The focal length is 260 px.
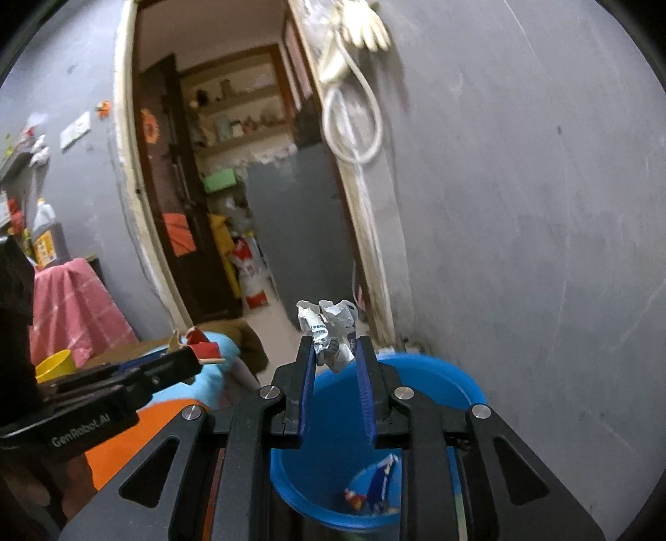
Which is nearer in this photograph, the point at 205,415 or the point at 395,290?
the point at 205,415

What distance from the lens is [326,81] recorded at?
21.77 inches

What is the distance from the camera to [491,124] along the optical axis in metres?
0.323

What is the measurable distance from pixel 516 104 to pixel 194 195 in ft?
5.561

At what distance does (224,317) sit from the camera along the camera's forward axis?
5.342ft

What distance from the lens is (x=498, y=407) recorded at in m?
0.508

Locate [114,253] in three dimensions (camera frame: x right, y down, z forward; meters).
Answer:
(-0.744, -0.082, 0.646)

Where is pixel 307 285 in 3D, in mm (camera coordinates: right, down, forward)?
(-114, 41, 1261)

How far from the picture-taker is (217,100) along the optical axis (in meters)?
1.577

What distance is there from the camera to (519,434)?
0.418m

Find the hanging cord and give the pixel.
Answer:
[354, 125]

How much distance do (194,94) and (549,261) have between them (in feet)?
8.090

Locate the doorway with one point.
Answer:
[233,175]

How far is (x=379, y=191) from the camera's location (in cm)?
79.6

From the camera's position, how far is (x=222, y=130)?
5.541 ft

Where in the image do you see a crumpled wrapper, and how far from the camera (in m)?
(329, 333), 0.126 m

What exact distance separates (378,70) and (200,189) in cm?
140.0

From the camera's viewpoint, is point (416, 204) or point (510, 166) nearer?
point (510, 166)

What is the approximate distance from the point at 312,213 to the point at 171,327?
778 millimetres
